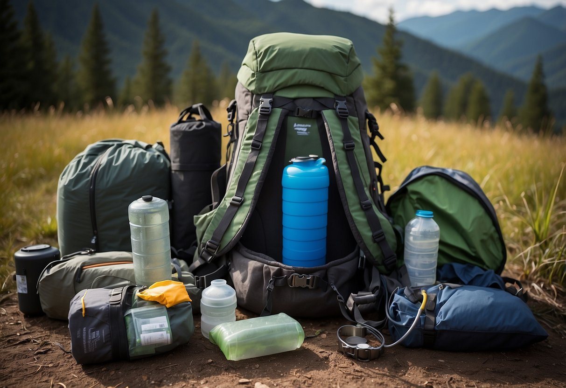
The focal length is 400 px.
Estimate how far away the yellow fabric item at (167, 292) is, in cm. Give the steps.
Endpoints: (140, 298), (184, 285)
Physical span ≈ 28.9 cm
Span in pixels = √((184 − 140)² + (298 − 285)²) = 46 px
Distance = focal length × physical span ÷ span in pixels = 400 × 28.9 ÷ 46 = 251.3 cm
